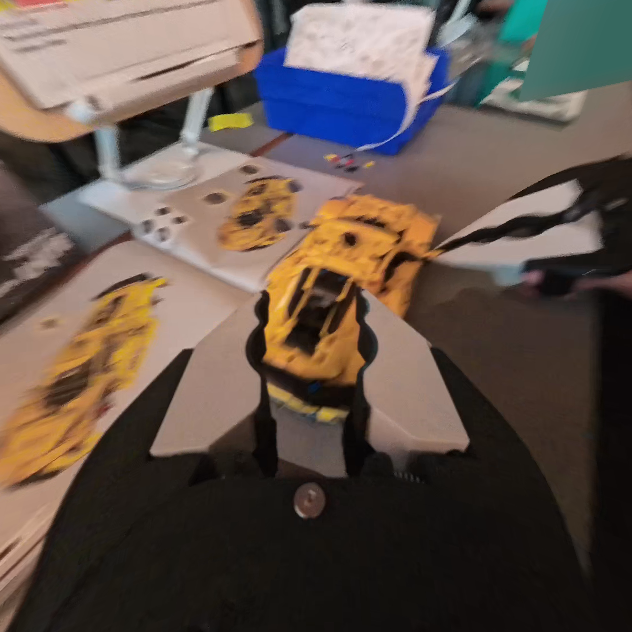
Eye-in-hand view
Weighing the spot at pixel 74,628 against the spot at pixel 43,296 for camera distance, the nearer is the spot at pixel 74,628.
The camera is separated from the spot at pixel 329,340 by 188 millimetres.
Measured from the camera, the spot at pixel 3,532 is 165 millimetres away.
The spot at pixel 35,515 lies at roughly 170 millimetres from the camera.
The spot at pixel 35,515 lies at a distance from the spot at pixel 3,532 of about 17 millimetres.
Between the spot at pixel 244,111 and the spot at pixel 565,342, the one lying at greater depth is the spot at pixel 244,111.
